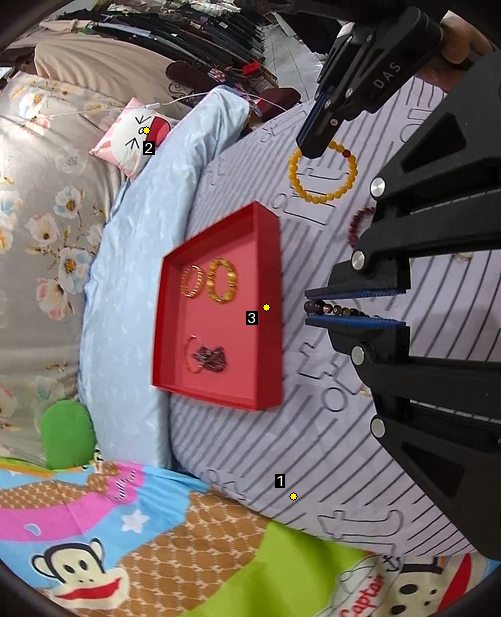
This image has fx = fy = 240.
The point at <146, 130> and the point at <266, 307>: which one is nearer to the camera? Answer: That would be the point at <266, 307>.
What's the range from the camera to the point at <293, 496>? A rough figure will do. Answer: The point at <293, 496> sits about 21 centimetres away.
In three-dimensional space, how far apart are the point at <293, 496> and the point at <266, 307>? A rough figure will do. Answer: 22 centimetres
